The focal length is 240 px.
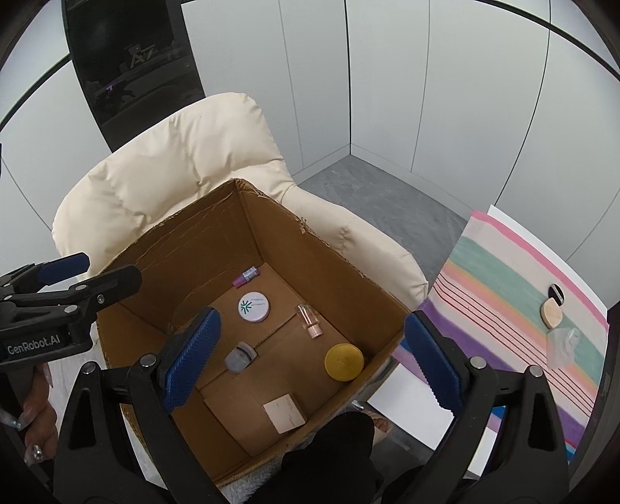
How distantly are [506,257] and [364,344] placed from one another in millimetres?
366

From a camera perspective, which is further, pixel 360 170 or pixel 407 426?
pixel 360 170

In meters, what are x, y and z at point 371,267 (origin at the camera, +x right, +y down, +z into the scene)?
(0.096, 0.035, 0.366)

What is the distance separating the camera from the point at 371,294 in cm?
21.8

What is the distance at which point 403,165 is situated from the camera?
1.149 meters

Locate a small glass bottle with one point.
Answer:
(309, 321)

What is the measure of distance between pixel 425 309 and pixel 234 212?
0.338m

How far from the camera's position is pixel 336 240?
397 millimetres

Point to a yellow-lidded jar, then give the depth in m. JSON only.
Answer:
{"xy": [344, 361], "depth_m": 0.299}

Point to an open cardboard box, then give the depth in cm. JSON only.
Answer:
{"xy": [271, 209], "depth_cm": 28.9}

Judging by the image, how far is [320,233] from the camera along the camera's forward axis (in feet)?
1.353

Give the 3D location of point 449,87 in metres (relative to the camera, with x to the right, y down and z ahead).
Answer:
(0.548, -0.624, 0.674)

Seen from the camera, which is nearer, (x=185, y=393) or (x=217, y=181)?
(x=185, y=393)

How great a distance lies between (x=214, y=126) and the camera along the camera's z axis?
39.3 centimetres

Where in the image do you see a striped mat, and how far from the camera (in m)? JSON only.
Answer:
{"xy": [504, 271], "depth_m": 0.367}

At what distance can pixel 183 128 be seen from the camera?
37.7 cm

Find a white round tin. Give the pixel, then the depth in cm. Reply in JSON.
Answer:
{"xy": [254, 306], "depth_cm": 40.6}

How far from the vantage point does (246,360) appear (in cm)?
35.0

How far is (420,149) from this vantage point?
39.38 inches

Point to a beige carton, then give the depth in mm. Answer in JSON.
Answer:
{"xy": [285, 413], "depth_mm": 267}

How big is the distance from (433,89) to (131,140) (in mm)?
1041

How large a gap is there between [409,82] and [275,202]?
37.91 inches

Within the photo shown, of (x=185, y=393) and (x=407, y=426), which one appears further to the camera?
(x=407, y=426)
